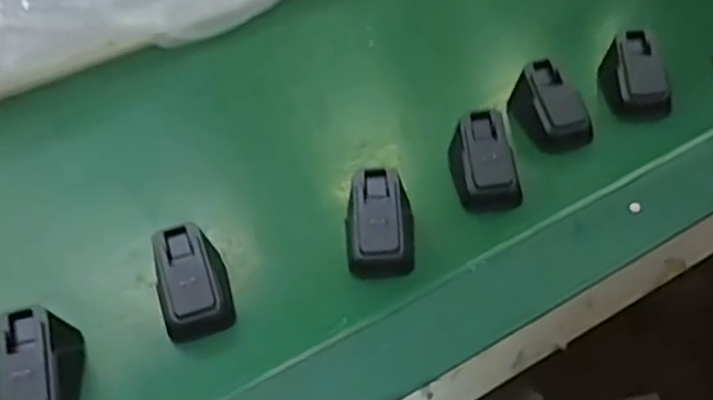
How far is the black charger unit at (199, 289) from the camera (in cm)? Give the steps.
Edge pixels: (177, 225), (205, 336)
Physical size ≈ 7.2 cm
Size in the image = √((205 − 177)² + (336 − 225)²) = 114 px
Focal length ≈ 740 px
Distance from the camera = focal length × physical size ÷ size in the image = 740 × 7.2 ÷ 114 = 46.7 cm
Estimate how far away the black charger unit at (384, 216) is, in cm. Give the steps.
Edge pixels: (376, 168), (382, 278)
Physical size ≈ 7.1 cm
Size in the image = √((382 − 376)² + (278 − 168)²) = 110 px
Distance from the camera = focal length × physical size ÷ size in the image = 740 × 7.1 ÷ 110 = 47.8 cm
